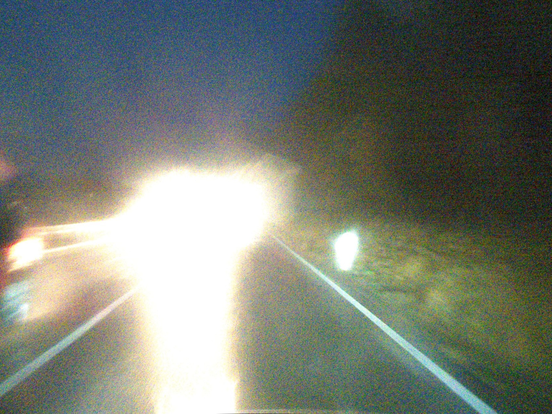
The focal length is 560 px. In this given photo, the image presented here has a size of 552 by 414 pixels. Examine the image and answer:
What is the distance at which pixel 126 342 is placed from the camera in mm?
6414

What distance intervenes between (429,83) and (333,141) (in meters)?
12.2

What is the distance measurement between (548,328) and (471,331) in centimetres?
90

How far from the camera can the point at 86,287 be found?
10035 millimetres

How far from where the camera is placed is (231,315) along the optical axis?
7788 mm

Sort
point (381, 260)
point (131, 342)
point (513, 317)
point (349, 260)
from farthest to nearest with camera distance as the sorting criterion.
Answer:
point (349, 260), point (381, 260), point (513, 317), point (131, 342)

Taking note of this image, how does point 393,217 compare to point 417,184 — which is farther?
point 417,184

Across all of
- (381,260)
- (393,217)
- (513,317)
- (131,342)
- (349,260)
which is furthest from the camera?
(393,217)

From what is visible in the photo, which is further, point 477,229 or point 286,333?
point 477,229

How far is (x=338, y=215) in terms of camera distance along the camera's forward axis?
110ft

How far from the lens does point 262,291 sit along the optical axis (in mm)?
9830

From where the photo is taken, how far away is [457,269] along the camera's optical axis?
1140 centimetres

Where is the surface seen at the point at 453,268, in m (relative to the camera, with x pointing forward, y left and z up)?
(11.60, -3.65, -1.22)

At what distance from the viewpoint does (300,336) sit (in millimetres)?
6715

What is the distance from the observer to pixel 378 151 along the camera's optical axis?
2793cm

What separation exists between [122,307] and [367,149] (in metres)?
22.3

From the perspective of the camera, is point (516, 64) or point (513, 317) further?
point (516, 64)

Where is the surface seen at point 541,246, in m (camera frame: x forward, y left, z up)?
(10.09, -4.74, -0.68)

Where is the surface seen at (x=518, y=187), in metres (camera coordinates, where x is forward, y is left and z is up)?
(15.92, -6.84, 0.53)

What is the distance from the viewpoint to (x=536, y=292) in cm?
852

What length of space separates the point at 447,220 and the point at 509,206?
10.3ft

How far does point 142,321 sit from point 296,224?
36116mm

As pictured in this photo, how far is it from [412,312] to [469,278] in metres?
2.73
